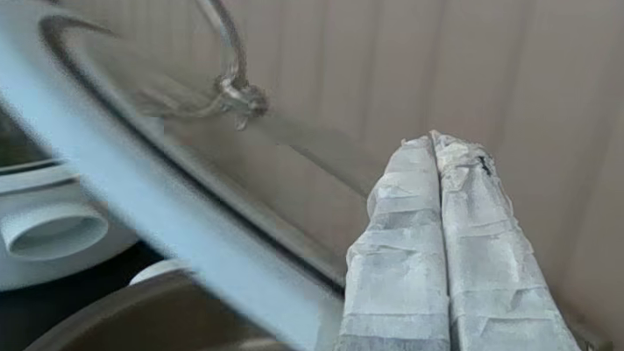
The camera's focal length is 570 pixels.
Q: How far away does the spot at pixel [556, 213] sit from the point where this was shot? Use cm. No need to be exact. Digits only.
A: 37
Q: How far is the spot at pixel [48, 208] from where the picture was taken? Use cm. No need to be exact. Digits only.
A: 53
Q: Is it the case that the spot at pixel [323, 42] lies farther from the camera than the spot at pixel [252, 37]?
A: No
Q: Who is nearer to the camera, the spot at pixel [280, 94] or the spot at pixel [593, 78]?
A: spot at pixel [593, 78]
